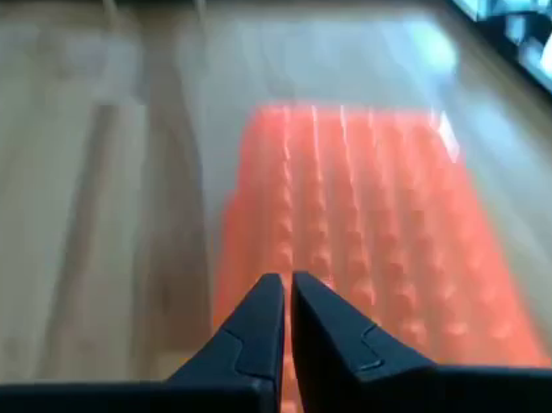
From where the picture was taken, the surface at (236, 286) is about 9.4 inches away.
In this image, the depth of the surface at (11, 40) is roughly 15.8 inches.
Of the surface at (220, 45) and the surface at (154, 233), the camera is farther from the surface at (220, 45).
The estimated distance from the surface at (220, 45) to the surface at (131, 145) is 6.8 inches.
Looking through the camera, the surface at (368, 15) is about 20.0 inches away.
